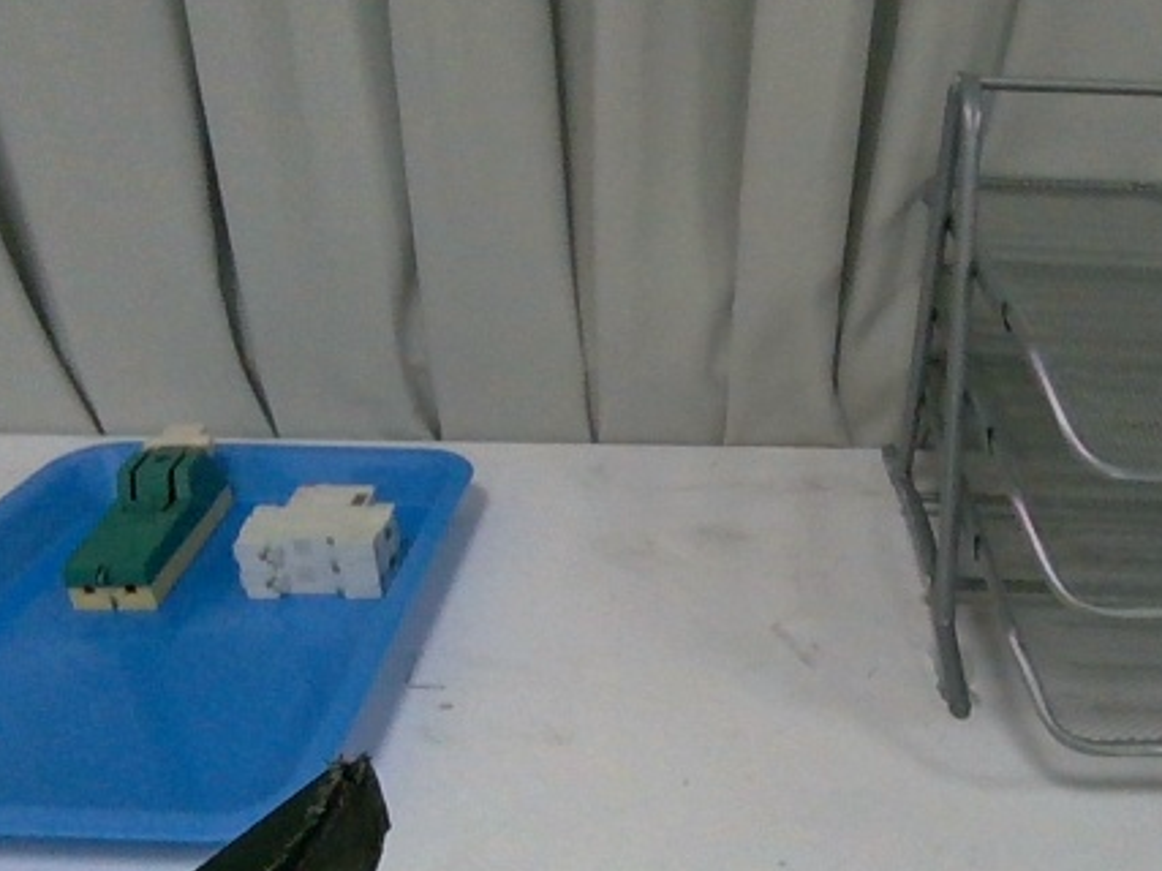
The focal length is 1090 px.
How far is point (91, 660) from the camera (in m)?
0.534
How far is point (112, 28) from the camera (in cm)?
58.9
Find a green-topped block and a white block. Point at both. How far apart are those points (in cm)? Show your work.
Green-topped block: pixel (145, 532), depth: about 57.2 cm
White block: pixel (319, 548), depth: about 55.6 cm
Offset across the image: about 9.9 cm
Depth offset = 57.2 - 55.6 = 1.6 cm
Distance = sqrt(offset across the image^2 + depth offset^2) = sqrt(9.9^2 + 1.6^2) = 10.0 cm
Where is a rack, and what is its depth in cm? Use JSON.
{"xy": [953, 420], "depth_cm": 49.8}
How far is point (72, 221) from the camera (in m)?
0.647
